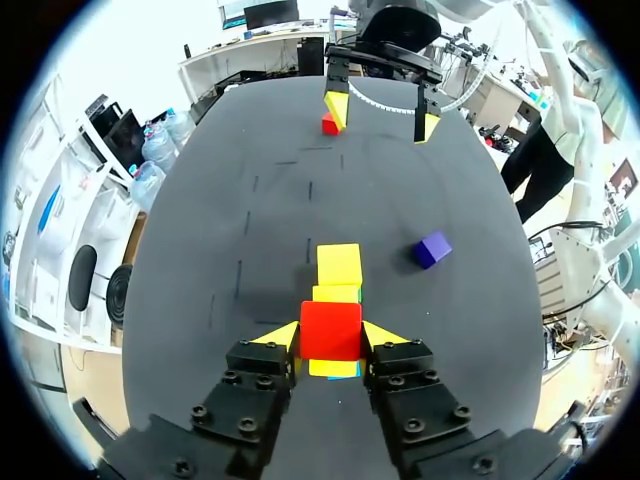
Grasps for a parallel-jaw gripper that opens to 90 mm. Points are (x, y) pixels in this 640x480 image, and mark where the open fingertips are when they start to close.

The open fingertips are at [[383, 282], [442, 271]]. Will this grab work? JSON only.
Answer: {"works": false, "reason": "slips"}

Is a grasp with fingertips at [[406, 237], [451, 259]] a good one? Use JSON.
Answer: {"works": true}

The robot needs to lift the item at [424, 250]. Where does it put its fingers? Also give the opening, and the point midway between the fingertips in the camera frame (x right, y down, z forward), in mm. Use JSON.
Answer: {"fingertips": [[406, 268], [448, 240]], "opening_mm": 77, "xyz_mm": [124, 11, 240]}

